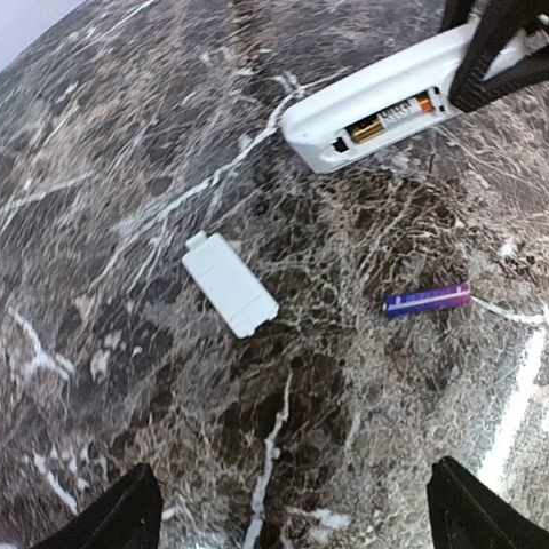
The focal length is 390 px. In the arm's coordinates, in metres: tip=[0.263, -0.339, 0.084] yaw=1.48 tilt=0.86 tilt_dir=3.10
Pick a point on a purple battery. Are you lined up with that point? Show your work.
Purple battery: pixel (452, 296)
Going straight down, the gripper lands at: (306, 470)
Offset right in the image ≈ 0.072 m
Offset up in the image ≈ 0.076 m
Image right, in the arm's axes = (cos(yaw), sin(yaw)) = (cos(1.48), sin(1.48)) = (0.091, 0.996)
Image up, in the arm's axes = (-sin(yaw), cos(yaw)) = (-0.996, 0.091)
Move = offset right · image right + offset up · image up = 0.072 · (0.091, 0.996) + 0.076 · (-0.996, 0.091) = (-0.069, 0.079) m
Target = tip + move = (0.263, -0.339) + (-0.069, 0.079) = (0.194, -0.260) m
Length of the move = √((-0.069)² + 0.079²) = 0.105 m
Lined up (within 0.02 m)? 0.105 ≥ 0.02, so no
